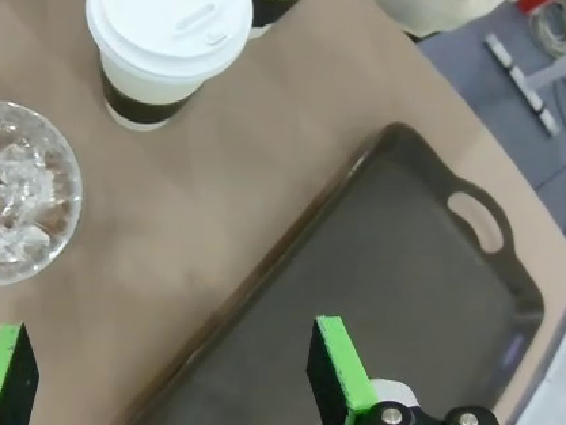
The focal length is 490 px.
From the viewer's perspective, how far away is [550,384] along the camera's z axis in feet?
5.103

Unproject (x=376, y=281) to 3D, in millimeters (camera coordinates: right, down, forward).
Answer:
(87, 64, 445)

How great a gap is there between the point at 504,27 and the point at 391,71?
175.4 centimetres

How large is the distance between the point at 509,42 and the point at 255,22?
74.34 inches

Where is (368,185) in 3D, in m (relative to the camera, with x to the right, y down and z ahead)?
(0.080, -0.025, 0.453)

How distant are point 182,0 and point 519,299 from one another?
471mm

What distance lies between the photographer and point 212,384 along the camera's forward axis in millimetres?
380

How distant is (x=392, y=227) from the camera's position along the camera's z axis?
1.502 feet

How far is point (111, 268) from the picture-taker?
14.29 inches

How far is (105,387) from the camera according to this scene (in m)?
0.351

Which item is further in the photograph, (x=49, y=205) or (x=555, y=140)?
(x=555, y=140)

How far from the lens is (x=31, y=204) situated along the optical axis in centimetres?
20.4

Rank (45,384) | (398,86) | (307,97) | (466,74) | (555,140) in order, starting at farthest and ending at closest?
(555,140), (466,74), (398,86), (307,97), (45,384)

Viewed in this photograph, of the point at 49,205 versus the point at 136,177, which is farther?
the point at 136,177

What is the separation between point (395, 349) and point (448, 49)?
1.565 metres

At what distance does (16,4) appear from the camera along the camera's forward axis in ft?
1.146

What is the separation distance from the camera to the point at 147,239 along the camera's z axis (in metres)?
0.375

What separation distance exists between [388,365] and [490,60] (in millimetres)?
1727

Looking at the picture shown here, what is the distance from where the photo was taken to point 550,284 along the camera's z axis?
54.6 centimetres

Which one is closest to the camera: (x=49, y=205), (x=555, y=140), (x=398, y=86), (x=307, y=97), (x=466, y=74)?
(x=49, y=205)

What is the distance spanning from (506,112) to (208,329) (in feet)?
5.843

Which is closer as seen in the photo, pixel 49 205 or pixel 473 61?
pixel 49 205

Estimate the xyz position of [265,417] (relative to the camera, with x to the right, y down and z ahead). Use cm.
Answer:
(-1.2, 17.4, 39.3)
